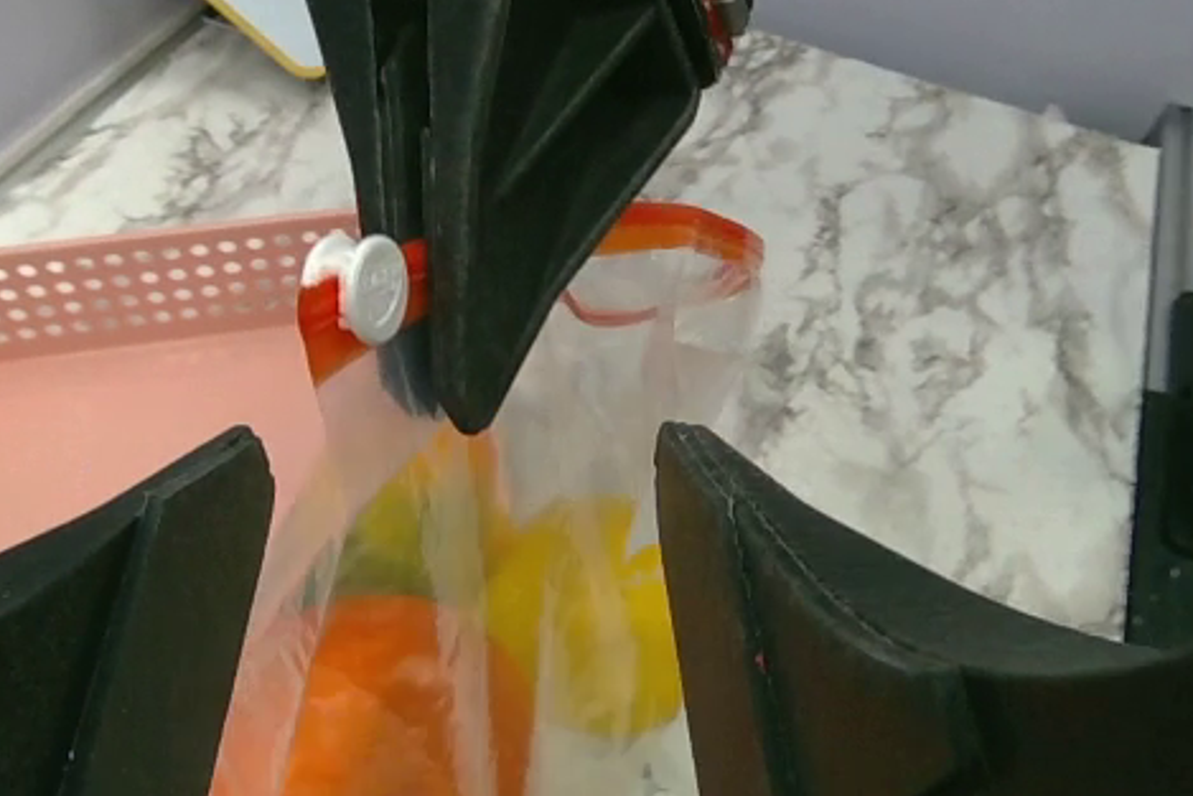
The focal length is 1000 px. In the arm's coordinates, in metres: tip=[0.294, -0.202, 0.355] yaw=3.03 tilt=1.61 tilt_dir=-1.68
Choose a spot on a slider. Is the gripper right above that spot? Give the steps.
Slider: at (365, 286)
Where the gripper would land: below the image
Gap right in the image ≈ -0.012 m
Gap up in the image ≈ 0.013 m
Image right, in the arm's axes = (cos(yaw), sin(yaw)) = (cos(3.03), sin(3.03)) = (-0.994, 0.111)
Image up, in the arm's axes = (-sin(yaw), cos(yaw)) = (-0.111, -0.994)
Move = gap right · image right + gap up · image up = -0.012 · (-0.994, 0.111) + 0.013 · (-0.111, -0.994) = (0.010, -0.014) m
Target = tip + move = (0.294, -0.202) + (0.010, -0.014) = (0.304, -0.216) m
Distance to move = √(0.010² + (-0.014)²) = 0.017 m
Lined up (within 0.02 m)? 0.017 < 0.02, so yes
